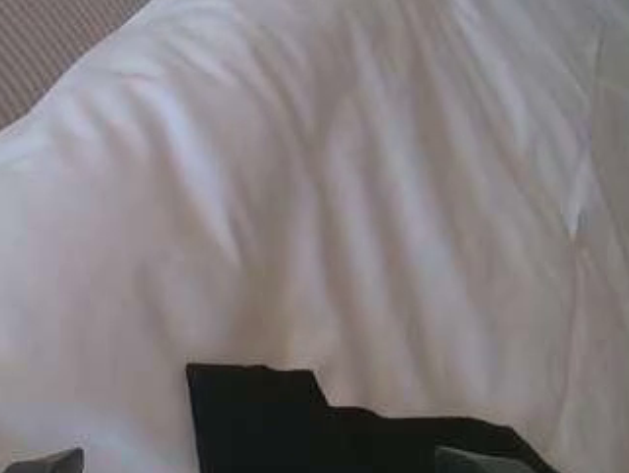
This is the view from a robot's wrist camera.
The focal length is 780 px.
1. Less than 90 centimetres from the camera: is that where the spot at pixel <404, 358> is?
yes
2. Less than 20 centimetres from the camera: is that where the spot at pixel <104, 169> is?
no
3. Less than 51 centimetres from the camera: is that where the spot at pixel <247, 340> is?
yes
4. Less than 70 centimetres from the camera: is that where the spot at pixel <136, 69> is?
yes
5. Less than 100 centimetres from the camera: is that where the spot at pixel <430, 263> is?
yes
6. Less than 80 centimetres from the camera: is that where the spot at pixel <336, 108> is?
yes
